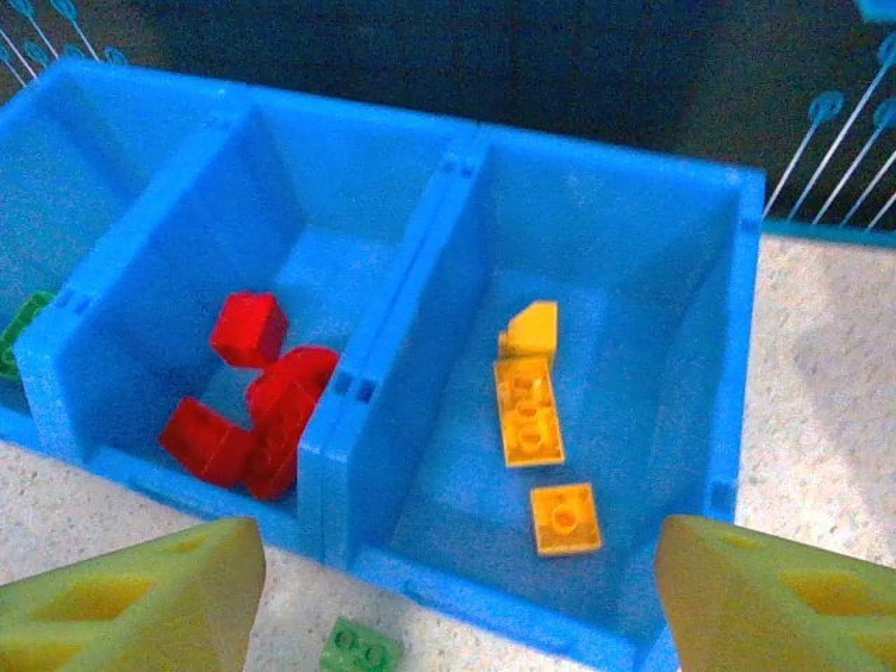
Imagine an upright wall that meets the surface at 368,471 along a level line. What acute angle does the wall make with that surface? Approximately 1 degree.
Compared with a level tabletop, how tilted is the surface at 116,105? Approximately 82 degrees.
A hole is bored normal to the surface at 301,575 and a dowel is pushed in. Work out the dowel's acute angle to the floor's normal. Approximately 0 degrees.
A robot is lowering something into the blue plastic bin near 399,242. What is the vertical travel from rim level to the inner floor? Approximately 11 centimetres.
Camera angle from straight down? Approximately 31 degrees.
